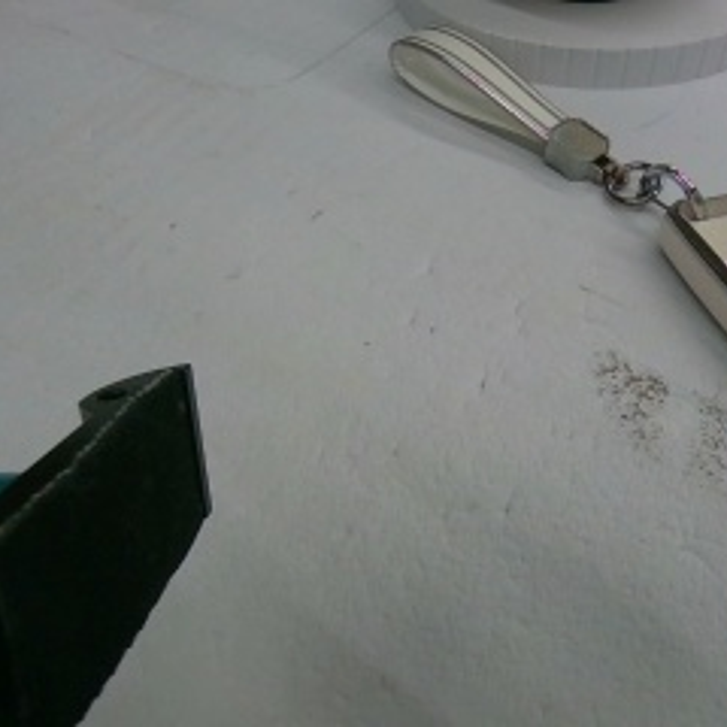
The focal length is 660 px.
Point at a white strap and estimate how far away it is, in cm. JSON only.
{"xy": [443, 62], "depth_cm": 22.4}
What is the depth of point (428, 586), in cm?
13.5
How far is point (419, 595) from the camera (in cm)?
13.3
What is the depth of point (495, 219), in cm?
20.0
